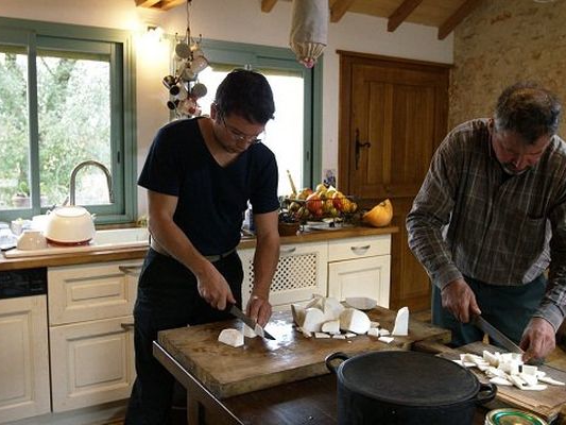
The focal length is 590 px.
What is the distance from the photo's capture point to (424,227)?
5.73 feet

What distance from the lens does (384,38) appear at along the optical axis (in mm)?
4240

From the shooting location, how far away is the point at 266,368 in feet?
4.36

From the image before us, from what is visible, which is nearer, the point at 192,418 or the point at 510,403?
the point at 510,403

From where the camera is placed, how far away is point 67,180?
3204mm

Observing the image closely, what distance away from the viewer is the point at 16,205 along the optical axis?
304 centimetres

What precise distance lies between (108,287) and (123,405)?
62cm

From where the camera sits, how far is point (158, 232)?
1687 millimetres

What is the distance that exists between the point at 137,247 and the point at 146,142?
84 cm

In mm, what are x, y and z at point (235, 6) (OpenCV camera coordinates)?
(-286, -1233, 3537)

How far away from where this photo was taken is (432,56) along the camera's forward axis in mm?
4547

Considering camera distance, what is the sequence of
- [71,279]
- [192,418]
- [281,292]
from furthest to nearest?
[281,292], [71,279], [192,418]

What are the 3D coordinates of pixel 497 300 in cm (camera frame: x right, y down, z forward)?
(65, 27, 179)

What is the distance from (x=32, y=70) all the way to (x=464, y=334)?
244 cm

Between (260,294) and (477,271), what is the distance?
0.67m

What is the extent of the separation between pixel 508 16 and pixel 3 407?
402 cm

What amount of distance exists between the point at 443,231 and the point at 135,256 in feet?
4.57

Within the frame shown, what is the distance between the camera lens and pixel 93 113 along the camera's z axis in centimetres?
323

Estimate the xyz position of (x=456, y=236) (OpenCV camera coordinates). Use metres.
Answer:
(0.54, 0.07, 1.83)

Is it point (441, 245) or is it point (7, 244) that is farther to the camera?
point (7, 244)

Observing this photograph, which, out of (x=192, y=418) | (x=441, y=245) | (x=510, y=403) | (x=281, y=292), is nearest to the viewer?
(x=510, y=403)

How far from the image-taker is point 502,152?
1609mm

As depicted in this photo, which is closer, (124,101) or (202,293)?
(202,293)
